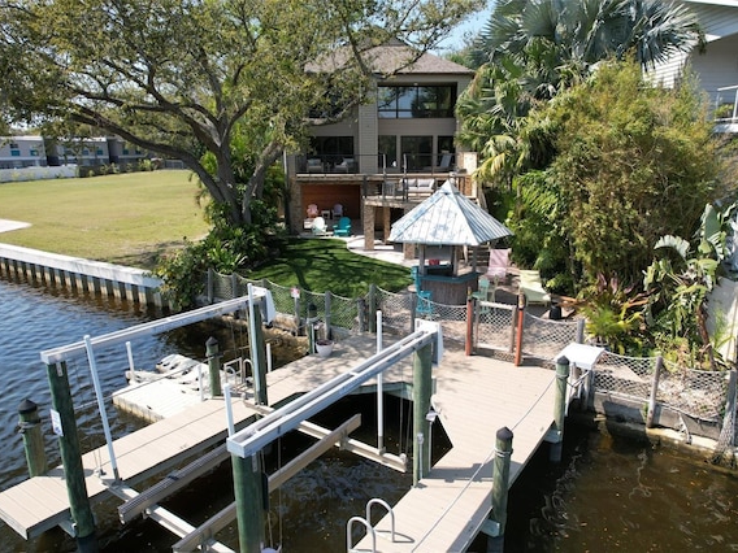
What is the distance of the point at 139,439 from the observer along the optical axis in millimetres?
10021

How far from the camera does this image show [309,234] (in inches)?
1041

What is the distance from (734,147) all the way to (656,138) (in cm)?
272

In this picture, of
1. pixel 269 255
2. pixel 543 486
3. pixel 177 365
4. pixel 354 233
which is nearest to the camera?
pixel 543 486

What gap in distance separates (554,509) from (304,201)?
78.3ft

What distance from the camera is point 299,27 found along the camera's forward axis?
18.4m

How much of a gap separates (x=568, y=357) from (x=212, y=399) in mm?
7814

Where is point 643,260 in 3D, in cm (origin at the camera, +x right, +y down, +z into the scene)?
(743, -44, 1383)

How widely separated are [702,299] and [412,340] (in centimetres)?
724

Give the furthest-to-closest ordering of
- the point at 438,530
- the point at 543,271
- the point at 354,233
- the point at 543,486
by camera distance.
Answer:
the point at 354,233, the point at 543,271, the point at 543,486, the point at 438,530

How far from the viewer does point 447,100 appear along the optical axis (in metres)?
29.4

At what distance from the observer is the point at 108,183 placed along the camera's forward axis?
55.6 m

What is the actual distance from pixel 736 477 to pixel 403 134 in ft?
77.4

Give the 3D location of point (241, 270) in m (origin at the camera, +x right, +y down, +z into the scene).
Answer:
(-4.97, -0.23, 20.18)

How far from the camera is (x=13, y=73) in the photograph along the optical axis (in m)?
15.3

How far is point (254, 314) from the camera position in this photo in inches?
416

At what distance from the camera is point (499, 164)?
17942 millimetres

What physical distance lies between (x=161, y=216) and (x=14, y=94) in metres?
19.5

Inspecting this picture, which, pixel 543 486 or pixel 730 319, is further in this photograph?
pixel 730 319

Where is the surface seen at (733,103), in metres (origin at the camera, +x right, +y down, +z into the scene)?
(12.00, -5.71, 16.77)

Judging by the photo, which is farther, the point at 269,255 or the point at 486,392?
the point at 269,255

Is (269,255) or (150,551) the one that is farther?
(269,255)

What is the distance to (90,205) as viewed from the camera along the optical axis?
39.4m
